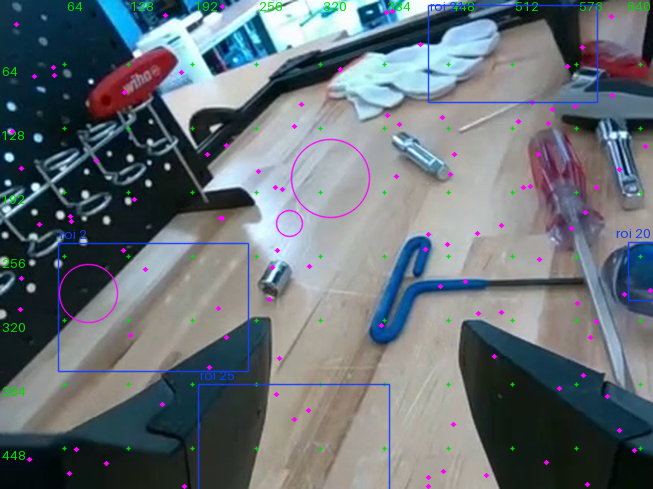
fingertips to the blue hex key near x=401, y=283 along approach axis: 15.9 centimetres
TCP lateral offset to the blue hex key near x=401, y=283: right by 3.4 centimetres
